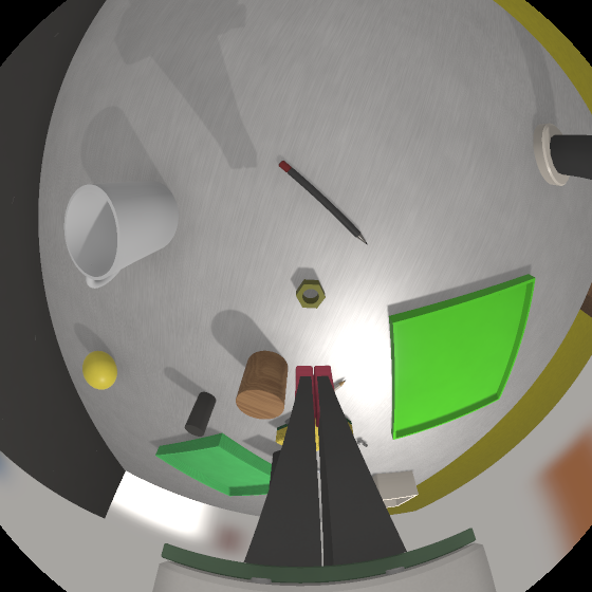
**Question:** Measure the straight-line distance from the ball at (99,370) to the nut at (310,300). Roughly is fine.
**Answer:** 0.34 meters

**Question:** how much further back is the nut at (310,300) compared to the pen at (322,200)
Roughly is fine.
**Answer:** 0.04 meters

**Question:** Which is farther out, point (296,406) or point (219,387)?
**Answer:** Point (219,387)

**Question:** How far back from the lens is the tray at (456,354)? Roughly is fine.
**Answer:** 0.27 meters

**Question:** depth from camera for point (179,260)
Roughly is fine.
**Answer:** 0.23 meters

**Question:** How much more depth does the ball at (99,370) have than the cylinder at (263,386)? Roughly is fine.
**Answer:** 0.04 meters

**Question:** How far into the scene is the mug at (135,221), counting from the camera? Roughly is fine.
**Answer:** 0.15 meters

